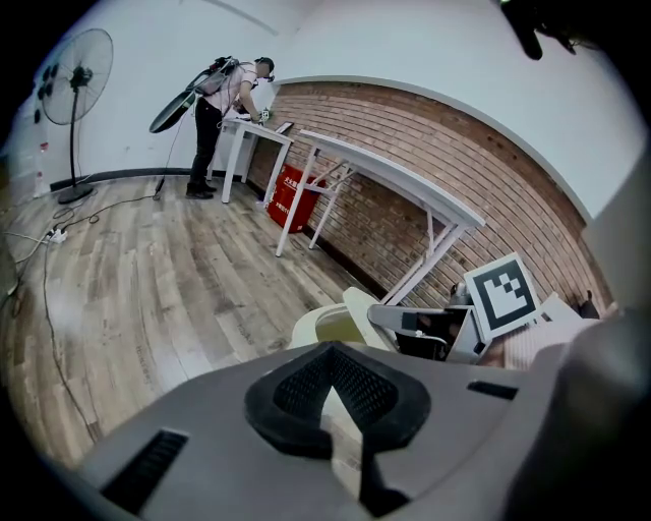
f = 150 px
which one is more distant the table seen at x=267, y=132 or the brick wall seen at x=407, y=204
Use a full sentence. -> Comparing the brick wall seen at x=407, y=204 and the table seen at x=267, y=132, the more distant object is the table.
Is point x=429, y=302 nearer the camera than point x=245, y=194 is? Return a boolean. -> true
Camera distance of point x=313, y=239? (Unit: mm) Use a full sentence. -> Relative to the camera, point x=313, y=239 sits at a depth of 1224 mm.
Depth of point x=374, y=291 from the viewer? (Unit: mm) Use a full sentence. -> In this image, the depth of point x=374, y=291 is roughly 1158 mm.
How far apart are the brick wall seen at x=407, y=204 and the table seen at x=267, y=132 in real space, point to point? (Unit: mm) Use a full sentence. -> The direct distance between the brick wall seen at x=407, y=204 and the table seen at x=267, y=132 works out to 1317 mm.
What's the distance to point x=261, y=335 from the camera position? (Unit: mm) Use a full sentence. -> By my estimate, point x=261, y=335 is 570 mm from the camera.
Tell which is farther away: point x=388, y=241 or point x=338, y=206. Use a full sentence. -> Out of point x=388, y=241 and point x=338, y=206, the one further from the camera is point x=338, y=206.
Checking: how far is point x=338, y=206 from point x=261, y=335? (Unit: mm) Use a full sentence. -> The real-world distance between point x=338, y=206 and point x=261, y=335 is approximately 1051 mm.
